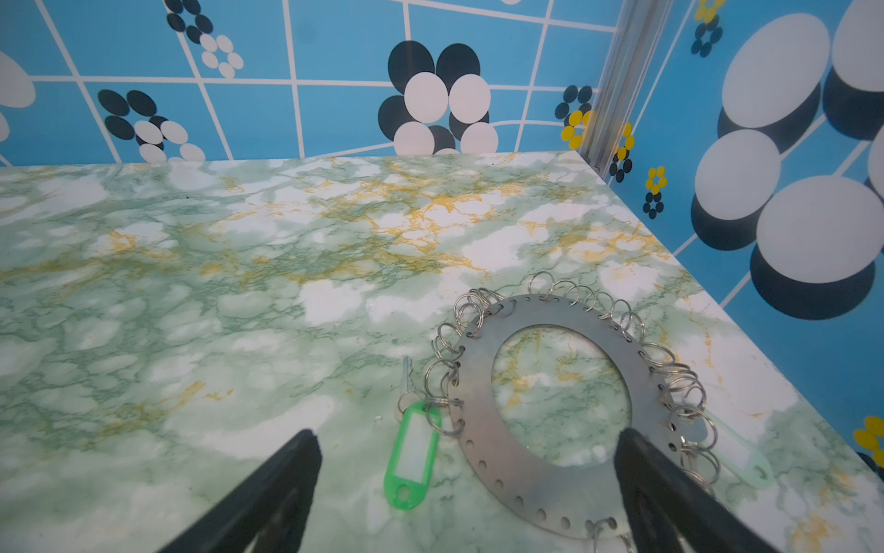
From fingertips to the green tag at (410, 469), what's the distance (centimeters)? 8.8 cm away.
